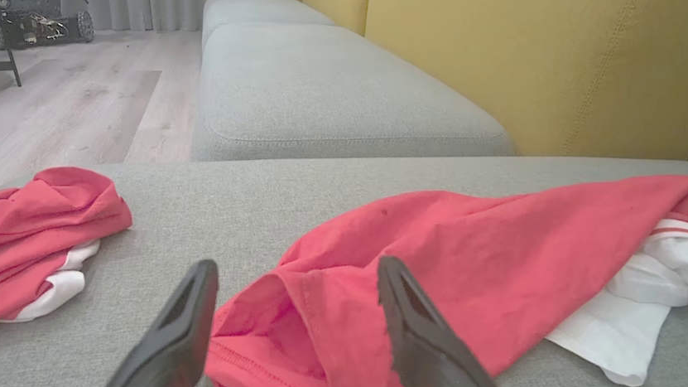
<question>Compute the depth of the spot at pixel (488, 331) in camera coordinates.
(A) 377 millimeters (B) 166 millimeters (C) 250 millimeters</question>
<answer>C</answer>
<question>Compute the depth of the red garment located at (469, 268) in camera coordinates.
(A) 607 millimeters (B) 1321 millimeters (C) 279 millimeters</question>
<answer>C</answer>
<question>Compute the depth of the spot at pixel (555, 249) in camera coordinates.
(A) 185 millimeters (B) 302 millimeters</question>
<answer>B</answer>
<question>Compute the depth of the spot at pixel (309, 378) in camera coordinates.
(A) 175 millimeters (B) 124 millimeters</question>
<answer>A</answer>
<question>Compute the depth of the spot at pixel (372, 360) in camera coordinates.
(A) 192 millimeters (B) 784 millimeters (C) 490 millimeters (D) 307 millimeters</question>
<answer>A</answer>
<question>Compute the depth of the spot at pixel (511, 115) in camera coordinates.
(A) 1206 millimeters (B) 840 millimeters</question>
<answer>B</answer>
